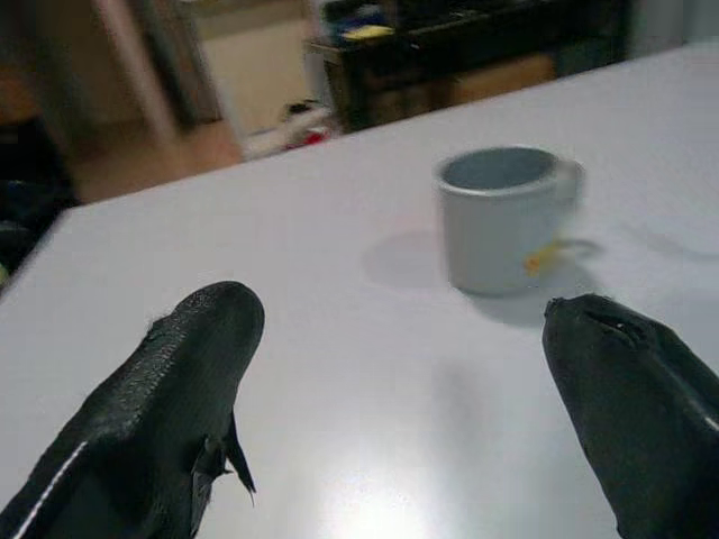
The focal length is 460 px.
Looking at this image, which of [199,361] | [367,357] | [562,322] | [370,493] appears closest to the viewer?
[199,361]

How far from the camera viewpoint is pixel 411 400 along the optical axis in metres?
0.241

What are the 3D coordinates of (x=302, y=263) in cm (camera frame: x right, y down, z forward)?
(-5.0, -0.7, 37.7)

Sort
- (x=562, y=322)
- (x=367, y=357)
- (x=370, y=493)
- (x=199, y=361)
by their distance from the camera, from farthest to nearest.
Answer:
(x=367, y=357) → (x=370, y=493) → (x=562, y=322) → (x=199, y=361)

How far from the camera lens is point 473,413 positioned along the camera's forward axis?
228 millimetres

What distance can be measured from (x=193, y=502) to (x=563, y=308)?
7.6cm

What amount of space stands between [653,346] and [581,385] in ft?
0.057

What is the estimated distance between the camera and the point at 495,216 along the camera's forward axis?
0.855 ft

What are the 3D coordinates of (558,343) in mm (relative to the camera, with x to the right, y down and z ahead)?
(41, 15, 95)

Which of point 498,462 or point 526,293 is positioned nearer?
point 498,462

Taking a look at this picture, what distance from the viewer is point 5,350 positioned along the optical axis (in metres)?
0.345

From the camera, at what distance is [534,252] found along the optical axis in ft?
0.908

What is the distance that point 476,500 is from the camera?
19.3 centimetres

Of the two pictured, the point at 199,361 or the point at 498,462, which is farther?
the point at 498,462

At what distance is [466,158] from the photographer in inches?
12.34

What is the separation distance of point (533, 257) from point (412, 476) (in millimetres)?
149

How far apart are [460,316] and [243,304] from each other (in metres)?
0.220

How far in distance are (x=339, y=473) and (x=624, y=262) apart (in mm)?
234

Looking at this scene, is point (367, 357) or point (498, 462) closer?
point (498, 462)

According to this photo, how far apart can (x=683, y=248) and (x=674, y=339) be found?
0.295 meters

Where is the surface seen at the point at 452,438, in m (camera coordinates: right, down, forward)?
(0.043, 0.080, 0.218)

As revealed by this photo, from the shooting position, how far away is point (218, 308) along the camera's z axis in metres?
0.083

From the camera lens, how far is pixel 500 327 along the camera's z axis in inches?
10.88
